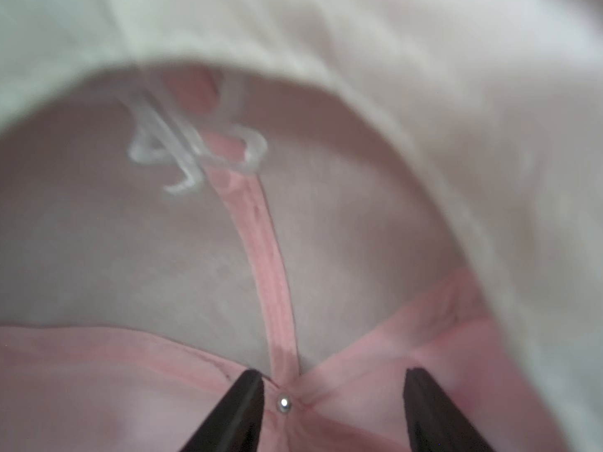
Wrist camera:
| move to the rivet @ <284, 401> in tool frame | left by 17 mm; down by 25 mm; forward by 10 mm |
